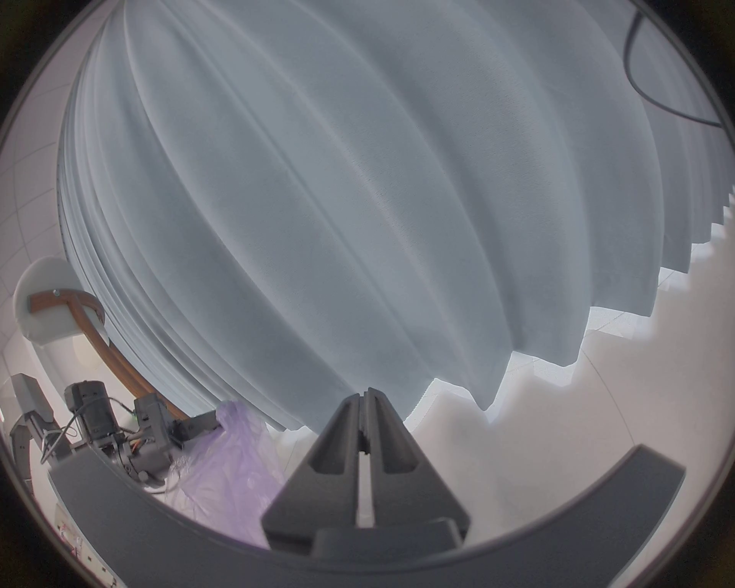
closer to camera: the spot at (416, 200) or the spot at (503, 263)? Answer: Of the spot at (503, 263) and the spot at (416, 200), the one nearer the lens is the spot at (416, 200).
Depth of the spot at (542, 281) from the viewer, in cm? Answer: Judging by eye, the spot at (542, 281) is 19.9cm from the camera.
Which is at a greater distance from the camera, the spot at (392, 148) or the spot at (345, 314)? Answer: Seen from the camera, of the spot at (392, 148) and the spot at (345, 314) the further one is the spot at (345, 314).
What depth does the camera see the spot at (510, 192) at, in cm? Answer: The distance between the lens and the spot at (510, 192) is 16.6cm.
